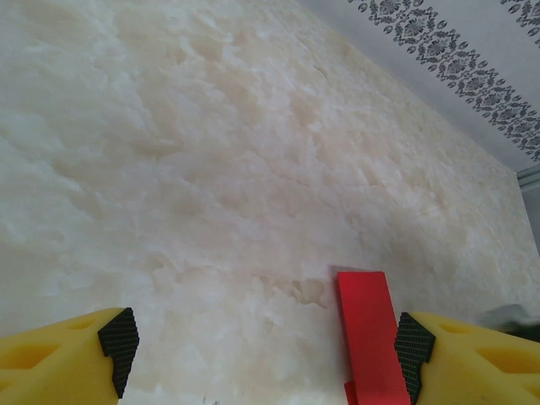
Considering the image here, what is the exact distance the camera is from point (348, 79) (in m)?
0.497

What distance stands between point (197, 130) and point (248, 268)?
13.7cm

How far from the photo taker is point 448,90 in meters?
0.630

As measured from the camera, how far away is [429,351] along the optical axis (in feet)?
0.255

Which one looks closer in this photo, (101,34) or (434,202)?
(101,34)

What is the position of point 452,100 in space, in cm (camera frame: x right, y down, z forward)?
(37.0, -20.6, 64.7)

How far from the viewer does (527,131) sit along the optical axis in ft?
2.270

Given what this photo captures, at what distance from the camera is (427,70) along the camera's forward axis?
600mm

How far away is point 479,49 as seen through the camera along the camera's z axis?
1.821 feet

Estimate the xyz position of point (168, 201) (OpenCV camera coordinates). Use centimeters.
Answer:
(-7.9, -0.3, 27.2)

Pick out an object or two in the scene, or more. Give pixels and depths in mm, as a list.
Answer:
- folded red strip (368, 329): 317 mm

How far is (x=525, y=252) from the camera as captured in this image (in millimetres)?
639

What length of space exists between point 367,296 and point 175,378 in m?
0.198

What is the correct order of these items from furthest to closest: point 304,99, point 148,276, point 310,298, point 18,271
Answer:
point 304,99, point 310,298, point 148,276, point 18,271

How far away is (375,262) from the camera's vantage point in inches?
15.17

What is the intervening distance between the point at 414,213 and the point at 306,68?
0.826 feet

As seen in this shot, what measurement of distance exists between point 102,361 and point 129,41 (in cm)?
31.0
